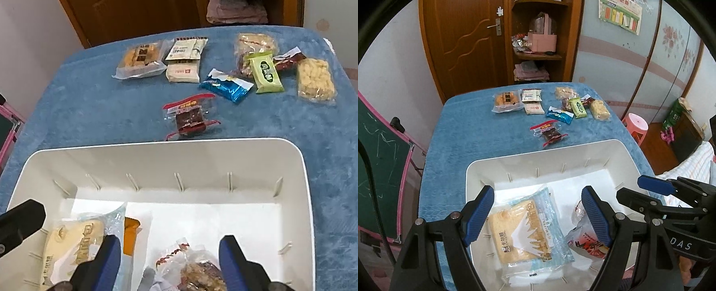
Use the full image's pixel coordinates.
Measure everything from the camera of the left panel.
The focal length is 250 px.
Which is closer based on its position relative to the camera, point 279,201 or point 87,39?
point 279,201

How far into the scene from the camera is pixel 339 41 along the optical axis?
0.738 meters

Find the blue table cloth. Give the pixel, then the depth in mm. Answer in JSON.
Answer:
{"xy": [348, 141], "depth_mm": 290}

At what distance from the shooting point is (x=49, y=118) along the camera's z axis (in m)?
0.457

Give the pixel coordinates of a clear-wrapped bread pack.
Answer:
[68,249]

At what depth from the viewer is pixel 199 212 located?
0.273 metres

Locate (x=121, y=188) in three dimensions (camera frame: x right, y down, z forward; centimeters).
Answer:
(-7.6, 5.6, 31.2)

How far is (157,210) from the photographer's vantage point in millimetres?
285

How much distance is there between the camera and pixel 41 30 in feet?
3.838

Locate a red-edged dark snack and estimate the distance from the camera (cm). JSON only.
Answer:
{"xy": [190, 117], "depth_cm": 34.6}

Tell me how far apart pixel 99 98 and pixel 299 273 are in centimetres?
42.9

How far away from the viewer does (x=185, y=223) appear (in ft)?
0.881

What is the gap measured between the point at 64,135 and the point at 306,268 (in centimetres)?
41.4

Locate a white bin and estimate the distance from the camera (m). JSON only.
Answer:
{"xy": [292, 195], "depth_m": 0.216}

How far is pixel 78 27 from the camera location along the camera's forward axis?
1.475 m

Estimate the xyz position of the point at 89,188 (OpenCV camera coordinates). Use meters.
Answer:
(-0.126, 0.059, 0.325)

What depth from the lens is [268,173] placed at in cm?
24.5

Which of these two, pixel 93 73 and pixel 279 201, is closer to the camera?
pixel 279 201

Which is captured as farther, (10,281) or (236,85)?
(236,85)

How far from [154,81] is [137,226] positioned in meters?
0.274

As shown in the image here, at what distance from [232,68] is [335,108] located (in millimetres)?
193
